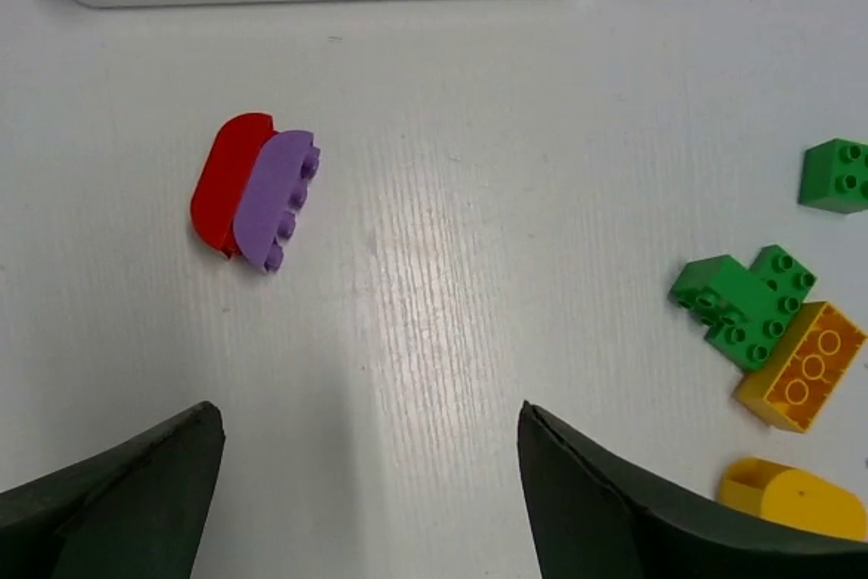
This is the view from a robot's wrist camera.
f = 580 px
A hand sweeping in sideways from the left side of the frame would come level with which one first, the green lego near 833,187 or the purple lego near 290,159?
The purple lego
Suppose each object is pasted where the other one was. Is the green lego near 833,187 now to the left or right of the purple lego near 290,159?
Left
